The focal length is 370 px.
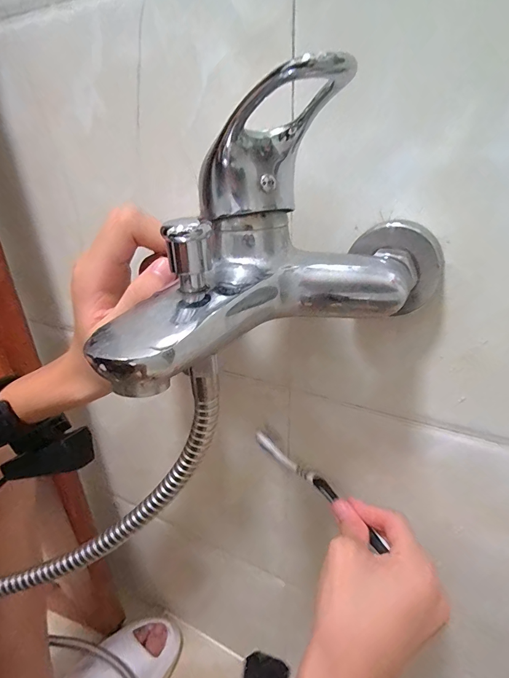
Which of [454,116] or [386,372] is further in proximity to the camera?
[386,372]

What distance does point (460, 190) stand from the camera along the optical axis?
0.719ft

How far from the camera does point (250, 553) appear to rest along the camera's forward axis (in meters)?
0.484

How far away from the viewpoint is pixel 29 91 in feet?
1.122

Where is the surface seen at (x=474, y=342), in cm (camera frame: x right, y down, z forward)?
(14.8, 0.3, 25.0)

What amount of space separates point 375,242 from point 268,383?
168 mm

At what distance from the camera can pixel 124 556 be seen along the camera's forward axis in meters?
0.690

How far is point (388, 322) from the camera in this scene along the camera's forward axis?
0.267 m

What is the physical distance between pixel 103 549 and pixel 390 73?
1.113 feet

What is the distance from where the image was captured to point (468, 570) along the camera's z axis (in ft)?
1.082

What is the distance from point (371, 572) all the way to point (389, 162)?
0.891ft

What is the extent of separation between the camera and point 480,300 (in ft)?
0.781

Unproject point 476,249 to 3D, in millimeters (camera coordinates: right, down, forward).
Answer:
(135, -55, 228)

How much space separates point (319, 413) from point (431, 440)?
0.303 feet

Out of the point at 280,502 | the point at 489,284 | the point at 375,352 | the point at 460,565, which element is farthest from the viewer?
the point at 280,502

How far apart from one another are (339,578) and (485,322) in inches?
7.92

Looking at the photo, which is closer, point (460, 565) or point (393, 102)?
point (393, 102)

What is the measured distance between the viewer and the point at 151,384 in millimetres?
144

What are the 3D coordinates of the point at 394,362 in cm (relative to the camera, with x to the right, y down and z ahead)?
(10.5, 1.8, 28.0)

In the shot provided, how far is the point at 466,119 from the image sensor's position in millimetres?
207

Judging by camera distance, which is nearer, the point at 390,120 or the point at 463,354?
the point at 390,120

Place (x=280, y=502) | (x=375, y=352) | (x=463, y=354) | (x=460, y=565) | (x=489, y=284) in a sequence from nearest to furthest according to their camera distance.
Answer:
1. (x=489, y=284)
2. (x=463, y=354)
3. (x=375, y=352)
4. (x=460, y=565)
5. (x=280, y=502)

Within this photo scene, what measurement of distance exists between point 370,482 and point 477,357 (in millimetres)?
155
